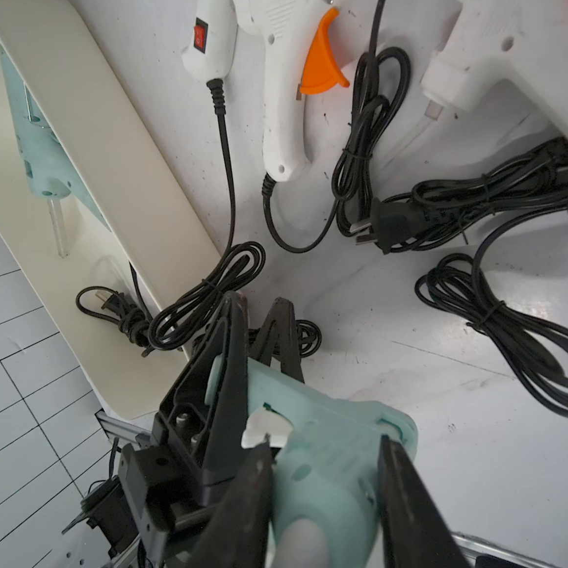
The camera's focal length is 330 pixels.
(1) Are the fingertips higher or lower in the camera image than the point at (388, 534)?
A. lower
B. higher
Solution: B
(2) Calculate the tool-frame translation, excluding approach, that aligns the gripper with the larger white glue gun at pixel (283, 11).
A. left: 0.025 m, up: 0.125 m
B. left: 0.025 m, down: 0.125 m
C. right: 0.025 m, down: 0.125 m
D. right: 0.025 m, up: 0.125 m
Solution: A
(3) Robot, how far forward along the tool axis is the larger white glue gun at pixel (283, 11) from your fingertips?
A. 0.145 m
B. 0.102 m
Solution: A
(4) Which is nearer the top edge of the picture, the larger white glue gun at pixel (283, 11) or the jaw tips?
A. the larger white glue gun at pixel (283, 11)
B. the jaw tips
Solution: A
